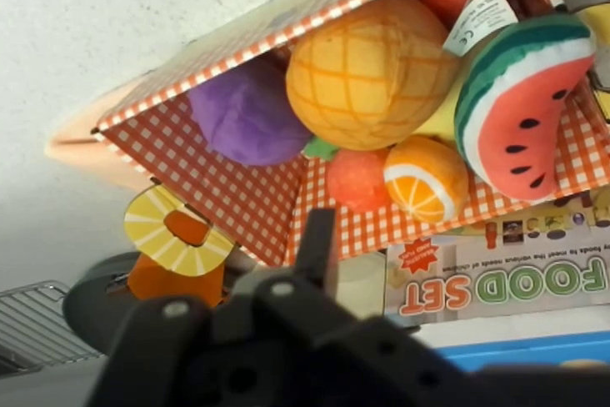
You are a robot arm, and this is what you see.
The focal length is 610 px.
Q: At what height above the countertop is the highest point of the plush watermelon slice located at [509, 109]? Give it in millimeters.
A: 130 millimetres
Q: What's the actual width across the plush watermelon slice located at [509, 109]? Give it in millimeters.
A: 49 millimetres
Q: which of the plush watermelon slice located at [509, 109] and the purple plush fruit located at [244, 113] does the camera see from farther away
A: the purple plush fruit
